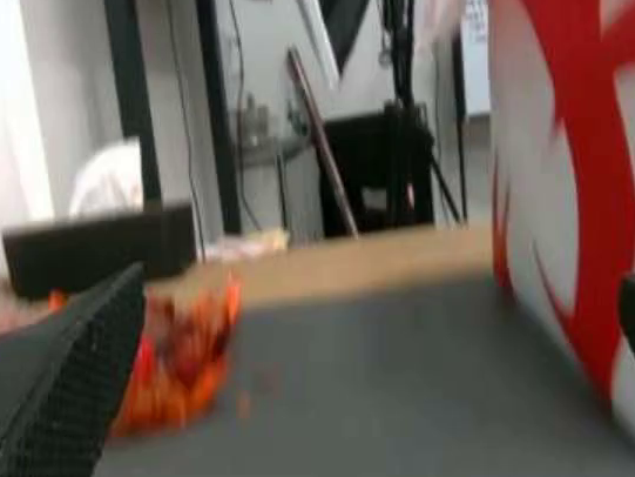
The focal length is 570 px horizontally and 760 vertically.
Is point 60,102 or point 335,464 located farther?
point 60,102

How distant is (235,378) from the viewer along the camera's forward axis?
1.419ft

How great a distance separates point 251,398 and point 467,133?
2.449 m

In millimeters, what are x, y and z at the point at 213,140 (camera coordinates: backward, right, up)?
(-1477, -266, 186)

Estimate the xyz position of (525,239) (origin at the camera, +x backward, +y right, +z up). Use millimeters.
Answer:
(-386, 142, -1)

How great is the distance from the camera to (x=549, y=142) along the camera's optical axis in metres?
0.321

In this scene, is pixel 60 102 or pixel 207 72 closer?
pixel 60 102

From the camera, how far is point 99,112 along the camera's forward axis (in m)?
1.020

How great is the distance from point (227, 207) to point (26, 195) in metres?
0.701

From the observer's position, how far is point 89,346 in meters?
0.096

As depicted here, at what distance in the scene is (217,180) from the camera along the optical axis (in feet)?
4.921

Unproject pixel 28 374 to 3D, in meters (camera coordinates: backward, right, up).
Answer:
(-0.084, -0.042, -0.015)

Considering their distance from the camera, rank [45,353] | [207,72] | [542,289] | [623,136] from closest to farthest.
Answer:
[45,353]
[623,136]
[542,289]
[207,72]

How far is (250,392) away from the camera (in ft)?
1.318

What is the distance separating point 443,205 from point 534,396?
2180mm

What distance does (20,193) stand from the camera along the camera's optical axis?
0.841 meters

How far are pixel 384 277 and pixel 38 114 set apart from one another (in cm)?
56.7

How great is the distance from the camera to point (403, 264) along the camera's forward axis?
25.42 inches

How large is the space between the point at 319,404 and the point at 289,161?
5.764 feet

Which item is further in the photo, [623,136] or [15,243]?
[15,243]

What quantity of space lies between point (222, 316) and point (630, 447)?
1.081 feet

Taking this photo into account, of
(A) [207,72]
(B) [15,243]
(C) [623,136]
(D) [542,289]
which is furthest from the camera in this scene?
(A) [207,72]

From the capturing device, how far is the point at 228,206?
1523 millimetres
